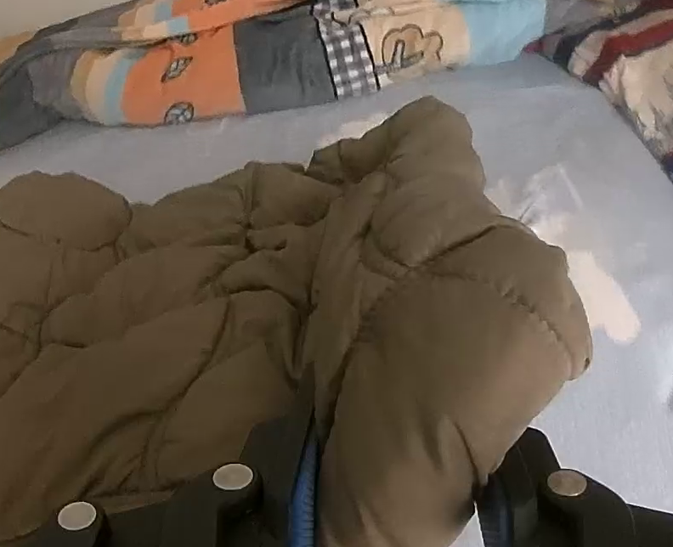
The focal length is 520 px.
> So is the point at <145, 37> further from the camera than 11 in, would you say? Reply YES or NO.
YES
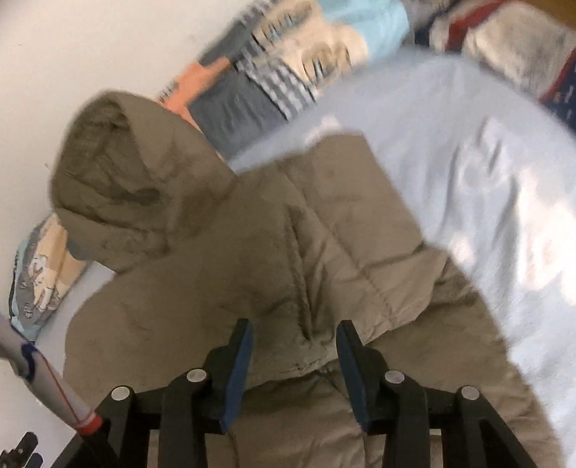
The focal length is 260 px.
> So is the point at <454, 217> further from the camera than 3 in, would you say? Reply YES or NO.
YES
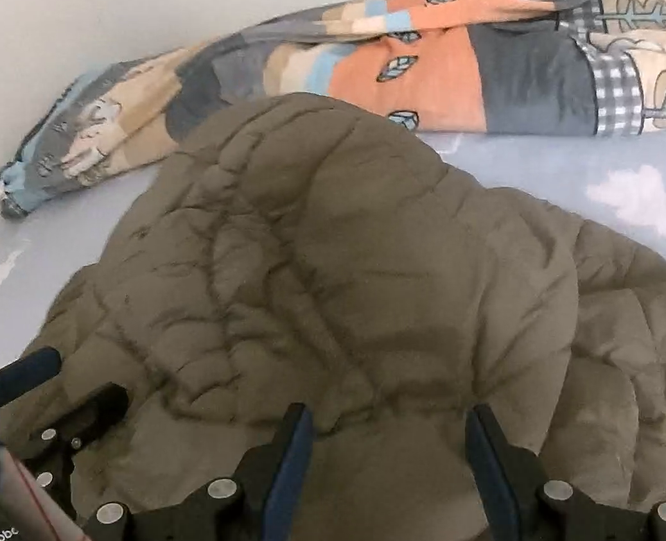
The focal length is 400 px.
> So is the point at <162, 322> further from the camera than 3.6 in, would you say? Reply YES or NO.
YES
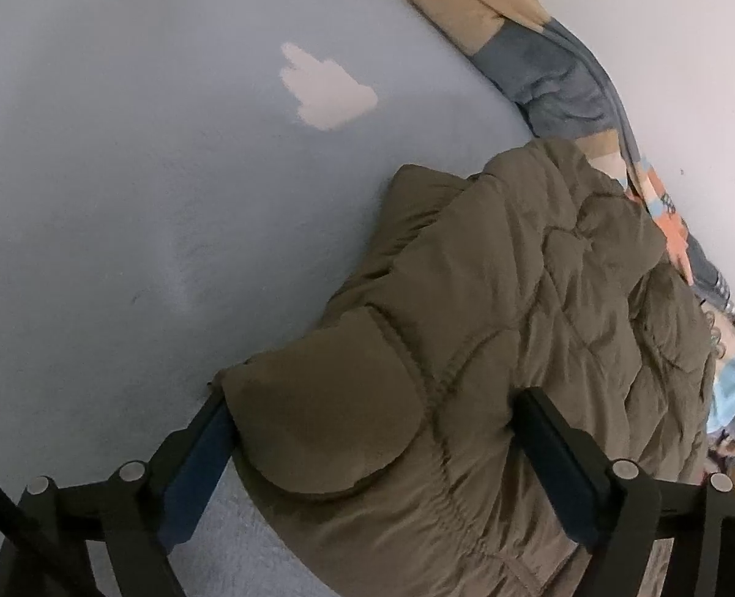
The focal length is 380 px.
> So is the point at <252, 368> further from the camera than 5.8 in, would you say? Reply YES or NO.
NO
